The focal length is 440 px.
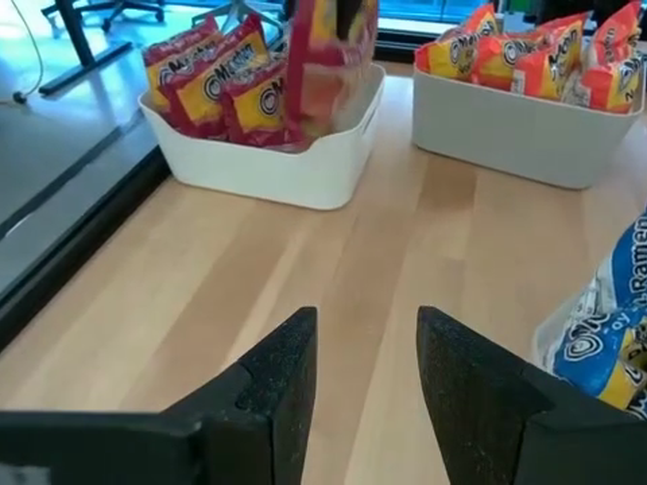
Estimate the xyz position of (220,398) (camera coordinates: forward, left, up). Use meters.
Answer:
(0.062, 0.015, -0.022)

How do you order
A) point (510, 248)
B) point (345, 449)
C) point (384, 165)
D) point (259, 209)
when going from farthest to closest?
point (384, 165), point (259, 209), point (510, 248), point (345, 449)

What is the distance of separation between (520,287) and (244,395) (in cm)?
30.4

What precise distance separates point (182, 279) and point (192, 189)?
114mm

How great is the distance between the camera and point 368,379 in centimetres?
27.2

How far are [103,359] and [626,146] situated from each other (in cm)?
52.4

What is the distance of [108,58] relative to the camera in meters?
2.788

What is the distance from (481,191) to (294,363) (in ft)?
1.211

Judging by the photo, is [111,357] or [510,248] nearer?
[111,357]

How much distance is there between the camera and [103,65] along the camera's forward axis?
2731 mm

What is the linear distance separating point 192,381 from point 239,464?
0.807 feet

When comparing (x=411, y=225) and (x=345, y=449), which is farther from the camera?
(x=411, y=225)

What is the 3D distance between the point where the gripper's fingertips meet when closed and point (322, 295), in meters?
0.211

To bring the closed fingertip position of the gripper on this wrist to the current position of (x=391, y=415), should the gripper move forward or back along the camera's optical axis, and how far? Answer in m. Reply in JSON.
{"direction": "forward", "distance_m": 0.145}

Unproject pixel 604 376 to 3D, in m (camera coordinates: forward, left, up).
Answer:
(0.161, -0.105, -0.050)

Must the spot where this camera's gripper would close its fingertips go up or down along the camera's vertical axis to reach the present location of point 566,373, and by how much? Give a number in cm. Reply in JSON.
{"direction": "down", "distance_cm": 3.2}

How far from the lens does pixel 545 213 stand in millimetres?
382

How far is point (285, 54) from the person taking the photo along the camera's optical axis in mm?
371

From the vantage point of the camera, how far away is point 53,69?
2659 mm

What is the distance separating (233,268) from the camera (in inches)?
13.36

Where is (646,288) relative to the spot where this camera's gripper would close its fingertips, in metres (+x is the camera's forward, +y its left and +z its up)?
(0.088, -0.137, -0.001)

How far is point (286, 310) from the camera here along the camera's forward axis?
31.1cm

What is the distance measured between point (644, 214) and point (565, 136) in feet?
0.633

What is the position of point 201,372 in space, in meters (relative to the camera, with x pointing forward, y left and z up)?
(0.276, 0.078, -0.083)

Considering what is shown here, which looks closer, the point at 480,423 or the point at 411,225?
the point at 480,423

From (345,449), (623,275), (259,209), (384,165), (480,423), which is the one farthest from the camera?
(384,165)

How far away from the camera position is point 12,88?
8.236ft
